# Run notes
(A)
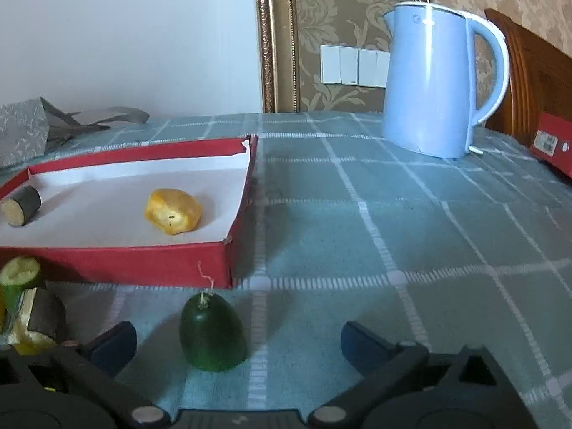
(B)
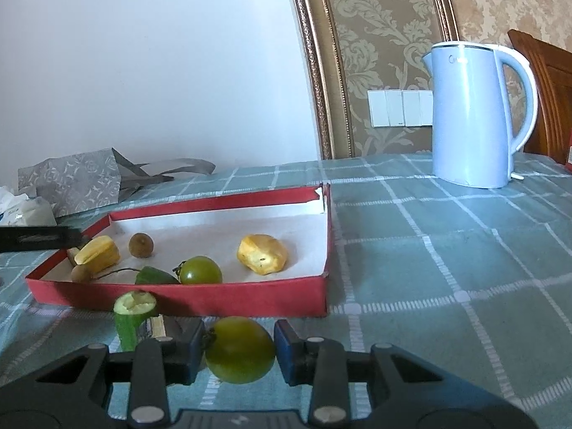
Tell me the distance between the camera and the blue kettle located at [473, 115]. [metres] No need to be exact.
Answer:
0.34 m
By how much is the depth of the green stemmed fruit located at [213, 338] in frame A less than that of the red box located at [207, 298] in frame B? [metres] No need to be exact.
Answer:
0.09 m
